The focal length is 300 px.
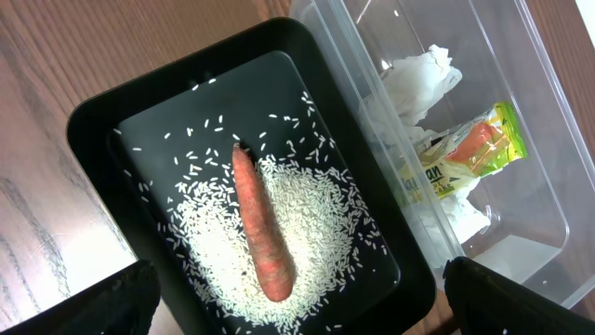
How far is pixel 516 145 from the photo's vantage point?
260 mm

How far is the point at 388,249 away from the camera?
291 mm

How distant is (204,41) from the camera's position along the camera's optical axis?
0.841 feet

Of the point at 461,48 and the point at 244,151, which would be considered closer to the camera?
the point at 244,151

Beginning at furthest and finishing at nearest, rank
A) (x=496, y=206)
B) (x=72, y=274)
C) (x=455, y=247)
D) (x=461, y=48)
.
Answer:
(x=496, y=206) → (x=461, y=48) → (x=72, y=274) → (x=455, y=247)

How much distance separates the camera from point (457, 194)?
28.0cm

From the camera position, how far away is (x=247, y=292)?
26.0cm

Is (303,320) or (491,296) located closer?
(491,296)

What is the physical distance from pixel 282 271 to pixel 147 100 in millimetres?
172

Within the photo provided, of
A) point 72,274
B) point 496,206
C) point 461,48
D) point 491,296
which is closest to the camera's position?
point 491,296

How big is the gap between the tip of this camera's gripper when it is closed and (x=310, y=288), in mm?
193

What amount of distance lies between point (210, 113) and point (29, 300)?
0.198 m

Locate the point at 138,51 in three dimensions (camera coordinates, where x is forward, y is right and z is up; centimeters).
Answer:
(24.5, -13.1, 9.5)

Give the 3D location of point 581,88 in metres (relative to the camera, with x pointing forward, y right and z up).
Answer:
(0.354, 0.333, 0.093)

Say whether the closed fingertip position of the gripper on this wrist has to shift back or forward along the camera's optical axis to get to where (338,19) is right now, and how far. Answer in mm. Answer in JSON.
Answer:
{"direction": "forward", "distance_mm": 92}

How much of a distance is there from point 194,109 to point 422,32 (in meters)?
0.232

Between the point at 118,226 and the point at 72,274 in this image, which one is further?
the point at 72,274

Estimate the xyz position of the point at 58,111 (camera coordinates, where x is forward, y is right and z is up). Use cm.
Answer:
(23.2, -18.8, 4.4)

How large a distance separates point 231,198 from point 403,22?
0.778 feet

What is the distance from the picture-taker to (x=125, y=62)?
24.3 cm

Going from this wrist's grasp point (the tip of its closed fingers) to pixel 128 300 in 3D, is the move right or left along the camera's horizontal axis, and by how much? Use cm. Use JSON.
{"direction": "left", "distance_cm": 4.6}

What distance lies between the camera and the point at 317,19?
218 mm

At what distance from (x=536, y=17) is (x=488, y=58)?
0.157 m

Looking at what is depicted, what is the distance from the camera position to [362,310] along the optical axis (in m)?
0.284

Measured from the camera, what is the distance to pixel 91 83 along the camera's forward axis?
237 mm

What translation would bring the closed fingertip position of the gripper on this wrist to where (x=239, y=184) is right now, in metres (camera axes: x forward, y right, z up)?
(0.149, -0.048, 0.020)

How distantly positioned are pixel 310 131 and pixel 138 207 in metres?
0.156
